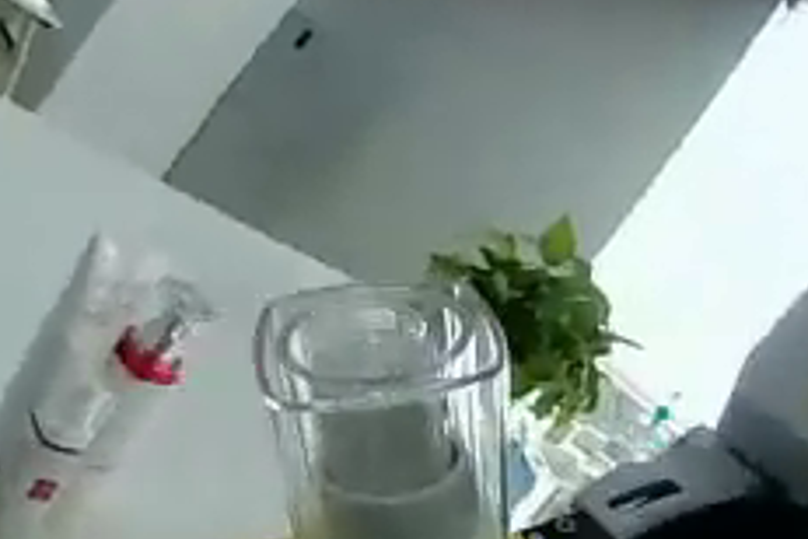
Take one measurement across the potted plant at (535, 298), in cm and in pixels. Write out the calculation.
Physical size ≈ 35.7 cm
Opposite edges: (492, 233), (600, 396)
Apparent size = sqrt((600 - 492)^2 + (396 - 233)^2) = 196 px
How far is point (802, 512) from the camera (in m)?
0.173
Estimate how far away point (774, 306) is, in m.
2.372
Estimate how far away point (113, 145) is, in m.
2.871
